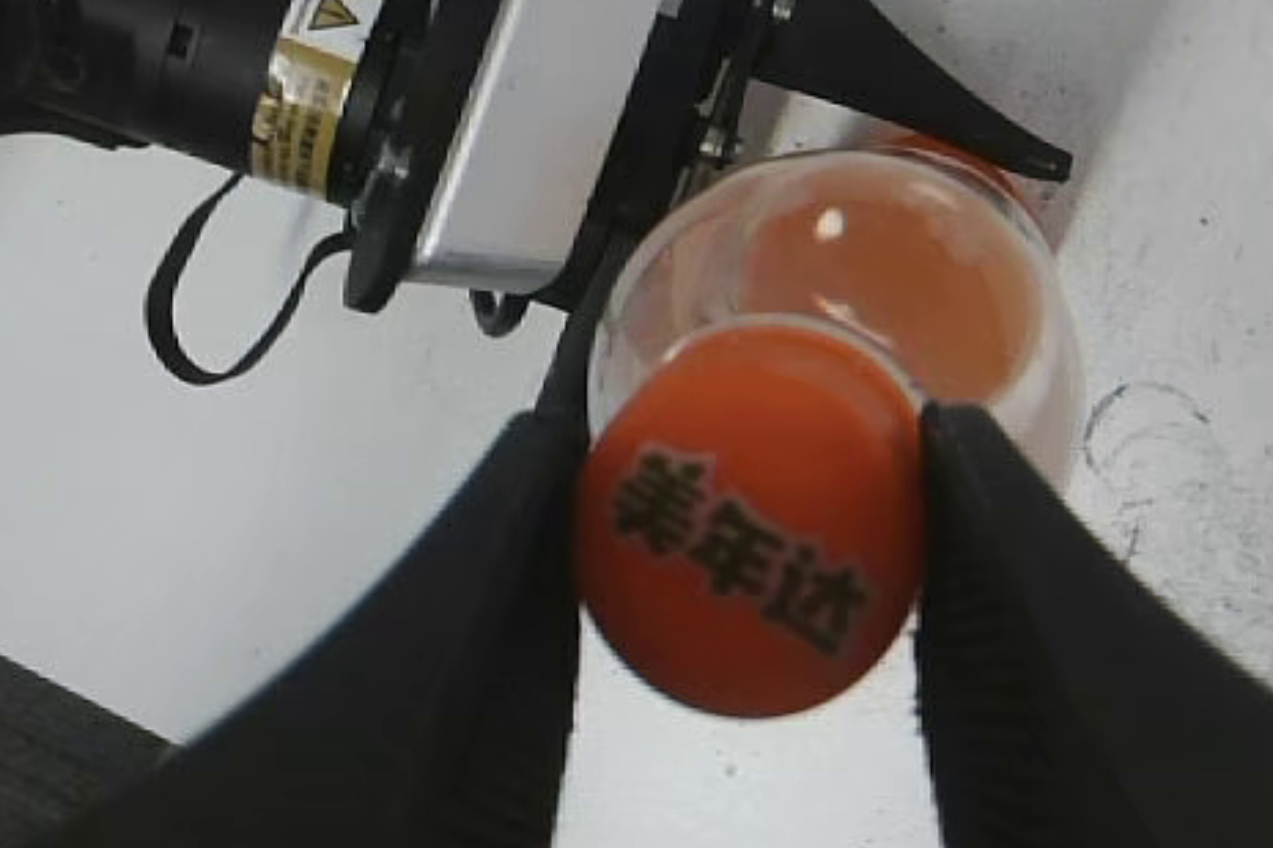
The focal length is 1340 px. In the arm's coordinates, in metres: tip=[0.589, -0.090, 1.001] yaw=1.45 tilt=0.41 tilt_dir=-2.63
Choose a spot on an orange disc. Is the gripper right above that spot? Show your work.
Orange disc: at (750, 509)
Where the gripper would land: (752, 521)
Offset right in the image ≈ 0.003 m
Offset up in the image ≈ 0.005 m
Image right, in the arm's axes = (cos(yaw), sin(yaw)) = (cos(1.45), sin(1.45)) = (0.121, 0.993)
Image up, in the arm's axes = (-sin(yaw), cos(yaw)) = (-0.993, 0.121)
Move = offset right × image right + offset up × image up = 0.003 × (0.121, 0.993) + 0.005 × (-0.993, 0.121) = (-0.005, 0.004) m
Target = tip + move = (0.589, -0.090) + (-0.005, 0.004) = (0.584, -0.086) m
Distance to move = √((-0.005)² + 0.004²) = 0.006 m
Lined up (within 0.02 m)? 0.006 < 0.02, so yes
